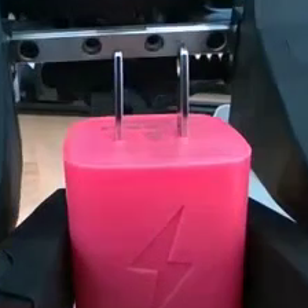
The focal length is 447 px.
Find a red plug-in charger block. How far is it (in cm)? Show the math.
Location: (158, 233)
Edges: (69, 231), (245, 231)
Span in the image = 245 - 69 = 176 px
Actual span ≈ 3.1 cm
Distance = focal length · actual span / span in the image = 447 · 3.1 / 176 = 7.9 cm
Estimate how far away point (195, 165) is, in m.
0.073
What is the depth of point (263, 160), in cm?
10.9
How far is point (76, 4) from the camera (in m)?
0.144
